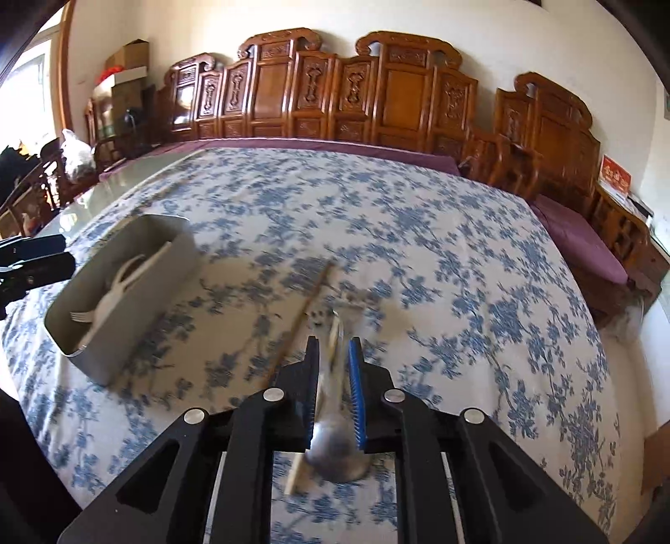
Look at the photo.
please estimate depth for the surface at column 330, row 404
Estimated at 179 millimeters.
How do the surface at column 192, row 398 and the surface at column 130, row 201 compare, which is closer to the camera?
the surface at column 192, row 398
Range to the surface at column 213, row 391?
It's 180 millimeters away.
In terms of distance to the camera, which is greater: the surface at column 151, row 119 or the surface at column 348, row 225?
The surface at column 151, row 119 is deeper.
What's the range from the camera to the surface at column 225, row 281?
268 millimeters.
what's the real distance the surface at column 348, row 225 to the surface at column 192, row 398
Looks like 285 millimeters.
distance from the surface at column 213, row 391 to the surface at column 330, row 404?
That's roughly 95 millimeters.
